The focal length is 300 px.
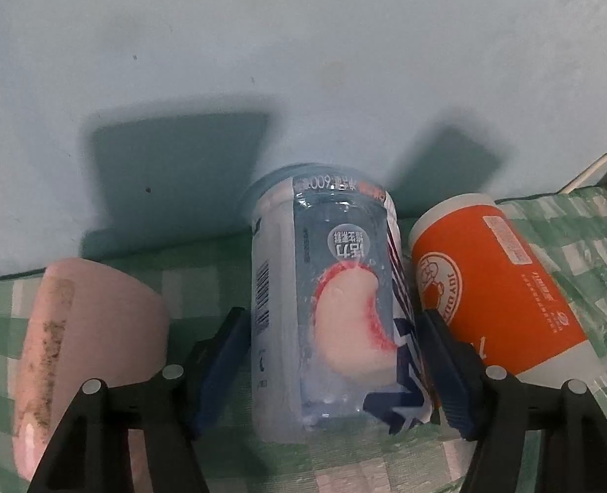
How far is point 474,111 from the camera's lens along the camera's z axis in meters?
0.133

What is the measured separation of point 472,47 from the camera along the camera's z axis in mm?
98

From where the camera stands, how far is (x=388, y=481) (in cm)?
11.6

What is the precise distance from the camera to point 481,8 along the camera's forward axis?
0.261ft

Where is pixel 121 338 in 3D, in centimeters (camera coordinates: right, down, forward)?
(-7.1, 3.6, 9.7)

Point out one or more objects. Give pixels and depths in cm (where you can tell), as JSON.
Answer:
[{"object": "clear cup", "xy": [334, 314]}, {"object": "pink cup", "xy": [88, 343], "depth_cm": 8.5}, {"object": "pale blue wall", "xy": [334, 24], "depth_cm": 8.8}, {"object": "green checked cloth", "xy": [384, 486], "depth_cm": 11.5}]

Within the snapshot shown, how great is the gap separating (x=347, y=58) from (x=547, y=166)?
0.213 metres

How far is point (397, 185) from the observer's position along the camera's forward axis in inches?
7.13

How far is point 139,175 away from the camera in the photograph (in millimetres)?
132

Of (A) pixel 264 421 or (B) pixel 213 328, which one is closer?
(A) pixel 264 421

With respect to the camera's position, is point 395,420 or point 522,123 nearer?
point 395,420

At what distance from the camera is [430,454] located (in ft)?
0.403

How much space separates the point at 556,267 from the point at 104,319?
11.54 inches

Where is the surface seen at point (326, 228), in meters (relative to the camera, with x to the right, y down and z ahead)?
(0.008, -0.006, 0.109)

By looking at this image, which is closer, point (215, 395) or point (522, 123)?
point (215, 395)

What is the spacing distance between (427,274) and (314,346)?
79mm

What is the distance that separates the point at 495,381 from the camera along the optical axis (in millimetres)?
65
